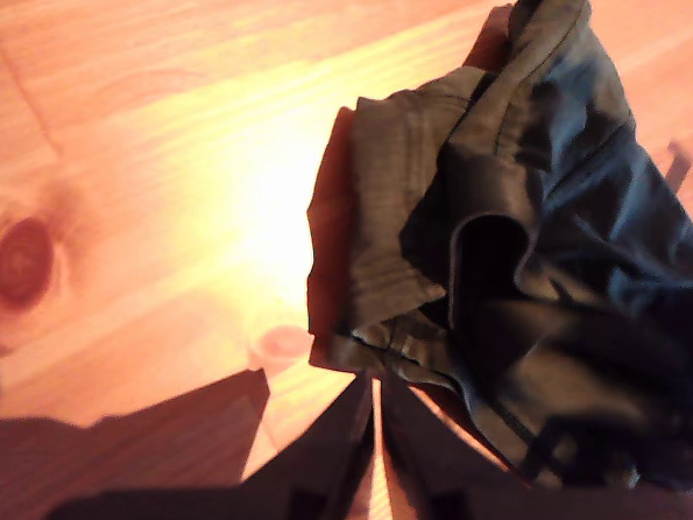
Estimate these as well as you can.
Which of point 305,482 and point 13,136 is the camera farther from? I think point 13,136.
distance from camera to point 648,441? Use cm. Its depth is about 21.6 cm.
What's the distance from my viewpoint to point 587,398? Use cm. Depth: 21.5 cm.
